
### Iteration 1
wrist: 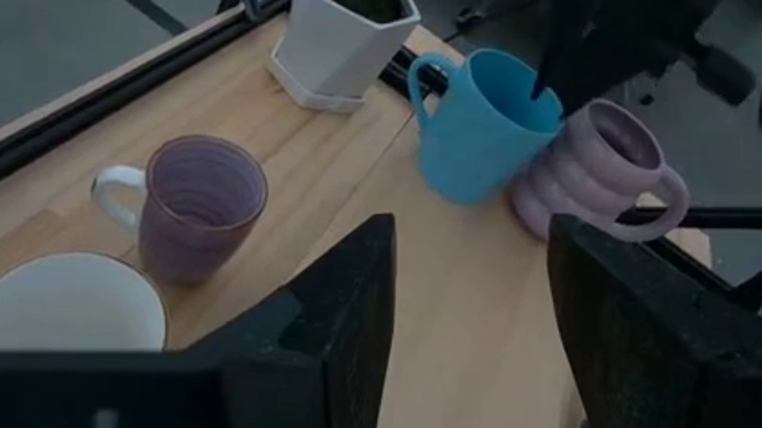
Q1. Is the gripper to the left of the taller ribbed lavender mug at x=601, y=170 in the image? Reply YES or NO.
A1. YES


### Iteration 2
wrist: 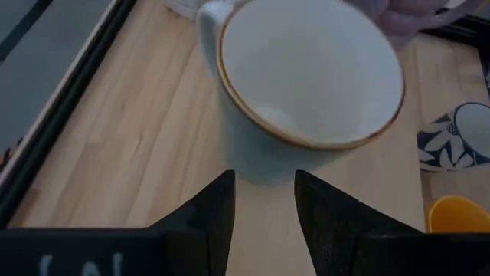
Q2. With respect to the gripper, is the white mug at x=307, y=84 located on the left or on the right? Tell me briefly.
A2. Right, as far as I can tell.

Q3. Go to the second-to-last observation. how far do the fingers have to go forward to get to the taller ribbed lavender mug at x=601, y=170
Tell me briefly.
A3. About 30.6 cm.

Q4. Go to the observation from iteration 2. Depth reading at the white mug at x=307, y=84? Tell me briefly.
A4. Approximately 11.4 cm.

